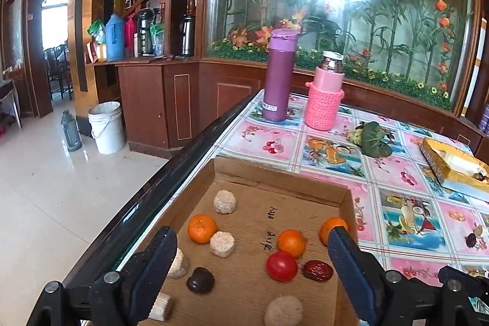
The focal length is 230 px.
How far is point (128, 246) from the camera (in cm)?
23.2
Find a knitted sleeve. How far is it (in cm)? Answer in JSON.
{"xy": [324, 93], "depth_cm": 48.2}
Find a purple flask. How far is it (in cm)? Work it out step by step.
Location: (279, 78)
Edge pixels: (266, 73), (292, 76)
Span in pixels = √((292 − 266)² + (76 − 73)²) = 26 px
Actual span ≈ 6.0 cm
Depth = focal length × actual span / span in pixels = 230 × 6.0 / 26 = 53.1 cm
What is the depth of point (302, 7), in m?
1.120
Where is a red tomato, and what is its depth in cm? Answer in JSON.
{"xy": [281, 265], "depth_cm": 20.6}
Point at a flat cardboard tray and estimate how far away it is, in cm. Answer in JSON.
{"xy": [284, 176], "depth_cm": 32.1}
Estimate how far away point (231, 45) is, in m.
1.340
